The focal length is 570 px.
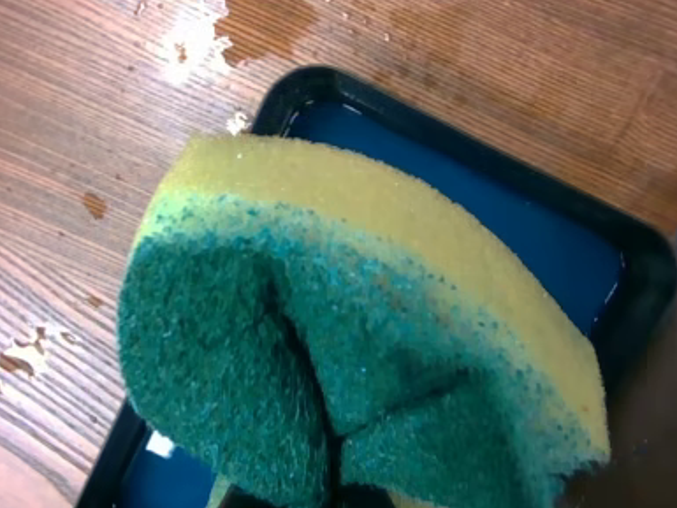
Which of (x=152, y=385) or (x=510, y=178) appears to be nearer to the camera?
(x=152, y=385)

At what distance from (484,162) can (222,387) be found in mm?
208

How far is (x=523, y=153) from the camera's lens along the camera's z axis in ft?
0.897

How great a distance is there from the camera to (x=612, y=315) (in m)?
0.268

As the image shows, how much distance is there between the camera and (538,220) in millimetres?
271

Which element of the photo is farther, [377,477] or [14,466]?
[14,466]

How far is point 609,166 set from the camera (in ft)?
0.888

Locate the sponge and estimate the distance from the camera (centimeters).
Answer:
[345, 315], 6.6 centimeters

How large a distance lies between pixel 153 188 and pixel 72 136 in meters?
0.052

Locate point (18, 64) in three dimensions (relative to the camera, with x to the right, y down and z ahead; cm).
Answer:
(-16.9, -10.0, 29.3)

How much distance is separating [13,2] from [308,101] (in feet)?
0.549

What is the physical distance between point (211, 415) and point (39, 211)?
0.274 metres

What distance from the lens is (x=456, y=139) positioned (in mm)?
247

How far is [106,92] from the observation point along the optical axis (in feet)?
0.950

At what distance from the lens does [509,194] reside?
271 millimetres

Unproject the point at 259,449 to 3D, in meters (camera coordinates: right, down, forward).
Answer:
(-0.010, 0.025, 0.072)

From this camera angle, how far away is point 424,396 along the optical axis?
0.071 metres

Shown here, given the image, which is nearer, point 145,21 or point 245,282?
point 245,282
